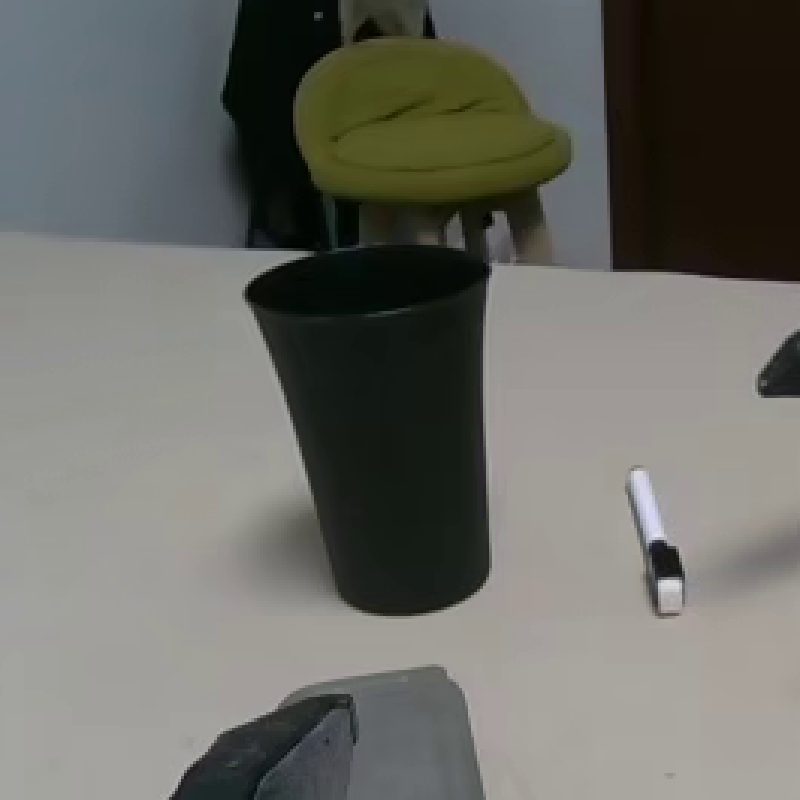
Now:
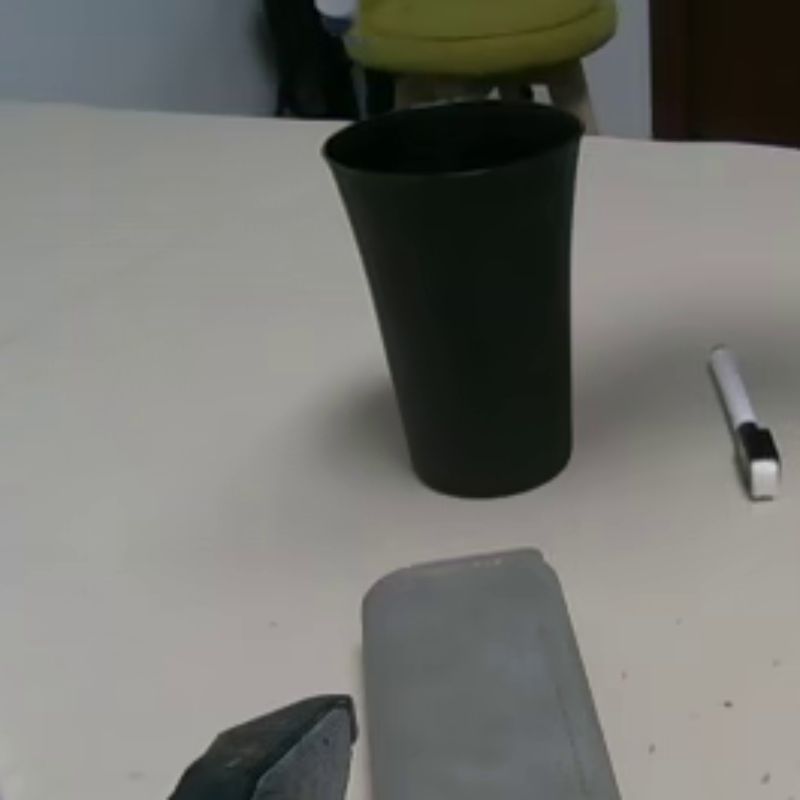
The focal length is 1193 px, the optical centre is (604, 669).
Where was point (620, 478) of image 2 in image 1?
[535, 595]
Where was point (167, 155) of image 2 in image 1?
[125, 284]
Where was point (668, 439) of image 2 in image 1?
[585, 556]
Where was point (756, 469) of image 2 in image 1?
[662, 586]
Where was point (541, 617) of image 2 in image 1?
[441, 732]
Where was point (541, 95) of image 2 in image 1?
[500, 221]
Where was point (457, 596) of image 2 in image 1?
[361, 712]
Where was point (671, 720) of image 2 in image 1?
out of view
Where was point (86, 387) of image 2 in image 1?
[26, 509]
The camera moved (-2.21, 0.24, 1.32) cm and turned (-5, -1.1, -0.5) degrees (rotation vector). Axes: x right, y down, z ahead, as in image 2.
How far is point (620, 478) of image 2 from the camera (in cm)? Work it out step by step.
In image 1: (535, 595)
Lens distortion: small
Without the rotation = (535, 595) rotated by (5, 1.1, 0.5) degrees = (559, 489)
Disparity in x = 559 - 620 = -61 px
Pixels from centre = 559 - 604 = -45 px
Depth = (focal length * move right - pixels from centre * move ahead) / disparity = (1193 * (-2.21) - (-45) * 1.32) / (-61) = (-2636.53 - (-59.4)) / (-61) = -2577.13 / (-61) = 42.2 cm
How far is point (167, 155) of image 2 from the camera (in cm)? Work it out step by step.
In image 1: (125, 284)
Lens distortion: small
Without the rotation = (125, 284) rotated by (5, 1.1, 0.5) degrees = (140, 165)
Disparity in x = 140 - 167 = -27 px
Pixels from centre = 140 - 604 = -464 px
Depth = (focal length * move right - pixels from centre * move ahead) / disparity = (1193 * (-2.21) - (-464) * 1.32) / (-27) = (-2636.53 - (-612.48)) / (-27) = -2024.05 / (-27) = 75.0 cm
